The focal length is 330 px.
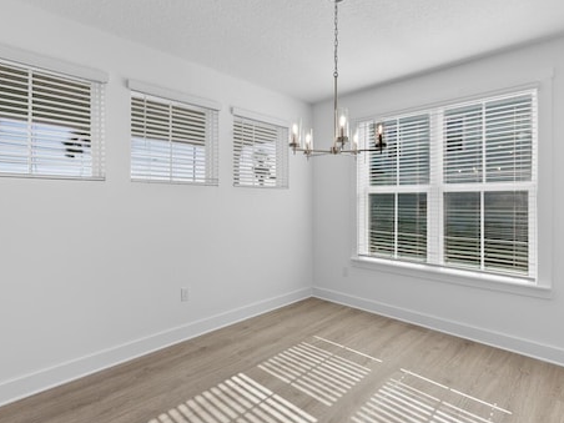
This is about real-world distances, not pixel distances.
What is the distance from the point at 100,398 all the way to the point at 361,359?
197 cm

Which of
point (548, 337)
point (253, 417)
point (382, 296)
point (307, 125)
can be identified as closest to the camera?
point (253, 417)

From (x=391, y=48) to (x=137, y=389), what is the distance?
3409mm

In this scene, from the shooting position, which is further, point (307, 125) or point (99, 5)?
point (307, 125)

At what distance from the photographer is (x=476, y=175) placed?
3.12 metres

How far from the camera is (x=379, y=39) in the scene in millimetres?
2707

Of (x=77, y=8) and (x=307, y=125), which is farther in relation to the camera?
(x=307, y=125)

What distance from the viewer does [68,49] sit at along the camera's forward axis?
8.40 feet

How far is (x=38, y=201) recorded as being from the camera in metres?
2.46

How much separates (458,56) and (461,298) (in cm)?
233

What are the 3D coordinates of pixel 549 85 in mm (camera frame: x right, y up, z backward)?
(2241, 1053, -2607)

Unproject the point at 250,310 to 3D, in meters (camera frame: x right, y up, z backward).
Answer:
(-0.35, -1.13, -3.87)

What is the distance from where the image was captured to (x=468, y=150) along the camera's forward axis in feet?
10.4

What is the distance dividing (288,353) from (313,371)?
37 centimetres

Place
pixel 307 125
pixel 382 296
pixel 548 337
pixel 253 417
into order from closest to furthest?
pixel 253 417
pixel 548 337
pixel 382 296
pixel 307 125

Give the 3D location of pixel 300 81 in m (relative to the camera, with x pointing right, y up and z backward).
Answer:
(0.22, 1.49, -3.76)

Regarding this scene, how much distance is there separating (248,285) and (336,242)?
1276 mm

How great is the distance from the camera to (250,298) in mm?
3883

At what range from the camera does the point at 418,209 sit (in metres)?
3.60

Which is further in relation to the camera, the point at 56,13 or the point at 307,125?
the point at 307,125

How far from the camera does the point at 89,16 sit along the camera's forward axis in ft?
8.28

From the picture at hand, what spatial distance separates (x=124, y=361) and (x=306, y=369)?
1533mm

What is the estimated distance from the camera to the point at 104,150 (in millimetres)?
2760
